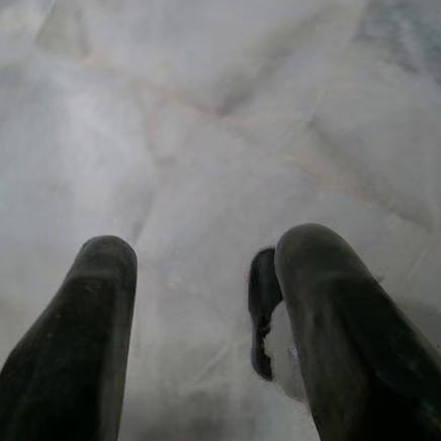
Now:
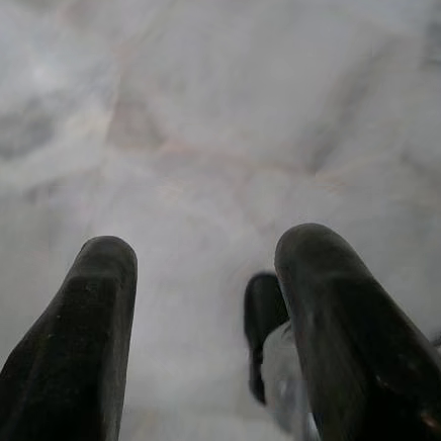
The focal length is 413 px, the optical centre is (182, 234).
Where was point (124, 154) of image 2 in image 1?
[49, 57]
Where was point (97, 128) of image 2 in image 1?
[30, 26]
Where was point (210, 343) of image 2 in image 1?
hidden
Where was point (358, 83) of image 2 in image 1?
[288, 41]
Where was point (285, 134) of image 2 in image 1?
[205, 73]
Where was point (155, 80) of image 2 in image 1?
out of view
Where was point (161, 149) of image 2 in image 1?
[84, 60]
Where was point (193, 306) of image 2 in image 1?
[76, 217]
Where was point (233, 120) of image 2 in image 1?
[159, 49]
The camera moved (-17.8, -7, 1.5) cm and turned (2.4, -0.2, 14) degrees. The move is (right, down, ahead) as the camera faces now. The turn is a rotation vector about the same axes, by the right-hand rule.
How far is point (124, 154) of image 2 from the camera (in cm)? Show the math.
Match in image 1: (49, 57)
Lens distortion: small
Without the rotation = (49, 57) rotated by (-2.4, 0.2, -14) degrees = (16, 114)
Parallax in x = 16 - 124 = -108 px
Pixels from centre = 16 - 182 = -166 px
Depth = (focal length · move right - pixels from centre · move ahead) / parallax = (413 · (-17.8) - (-166) · 1.5) / (-108) = (-7351.4 - (-249)) / (-108) = -7102.4 / (-108) = 65.8 cm
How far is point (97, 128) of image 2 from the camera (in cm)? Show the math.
Match in image 1: (30, 26)
Lens distortion: small
Without the rotation = (30, 26) rotated by (-2.4, 0.2, -14) degrees = (-9, 89)
Parallax in x = -9 - 97 = -106 px
Pixels from centre = -9 - 182 = -191 px
Depth = (focal length · move right - pixels from centre · move ahead) / parallax = (413 · (-17.8) - (-191) · 1.5) / (-106) = (-7351.4 - (-286.5)) / (-106) = -7064.9 / (-106) = 66.6 cm
